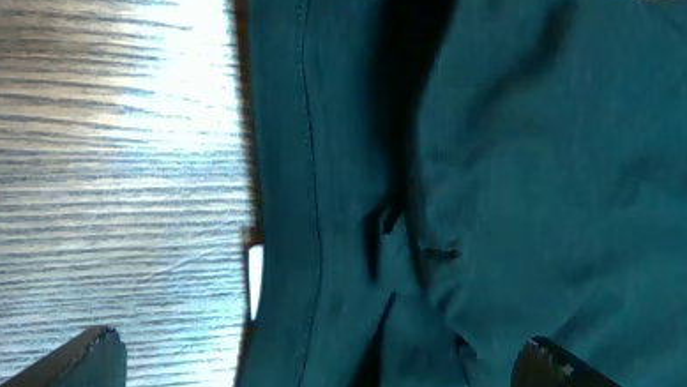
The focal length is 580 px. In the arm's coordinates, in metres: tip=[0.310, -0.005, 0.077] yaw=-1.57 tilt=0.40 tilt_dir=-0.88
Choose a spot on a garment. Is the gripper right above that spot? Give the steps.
Garment: at (574, 159)
Spot straight below the gripper: (230, 208)
Offset right in the image: about 0.117 m
Offset up in the image: about 0.011 m
Image right, in the arm's axes = (cos(yaw), sin(yaw)) = (cos(-1.57), sin(-1.57)) = (0.001, -1.000)
Image up, in the arm's axes = (-sin(yaw), cos(yaw)) = (1.000, 0.001)
Move = offset right * image right + offset up * image up = 0.117 * (0.001, -1.000) + 0.011 * (1.000, 0.001) = (0.011, -0.117) m
New position = tip + move = (0.310, -0.005) + (0.011, -0.117) = (0.321, -0.122) m
Length of the move = sqrt(0.011^2 + (-0.117)^2) = 0.118 m
Lined up (within 0.02 m)? 0.118 >= 0.02, so no
